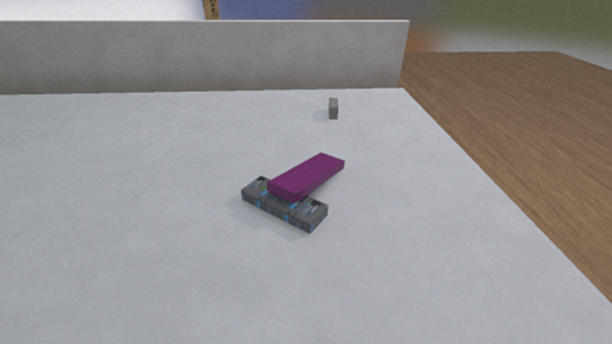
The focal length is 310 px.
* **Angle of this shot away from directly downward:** 55 degrees
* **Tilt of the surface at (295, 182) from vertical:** 81 degrees
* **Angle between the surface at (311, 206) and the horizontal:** 0 degrees
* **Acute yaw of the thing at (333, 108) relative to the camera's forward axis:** 2 degrees
